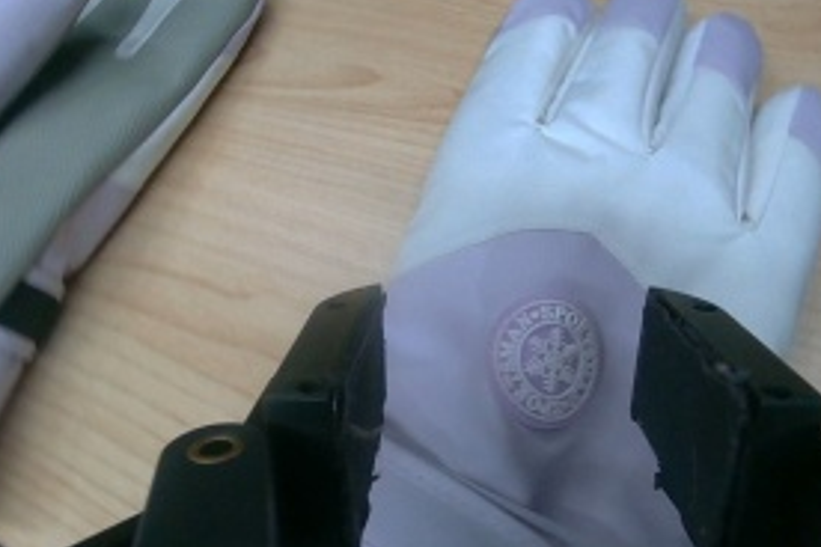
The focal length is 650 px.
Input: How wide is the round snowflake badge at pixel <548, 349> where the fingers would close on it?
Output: About 2.2 cm.
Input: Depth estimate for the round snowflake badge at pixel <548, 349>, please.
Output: About 14.2 cm.
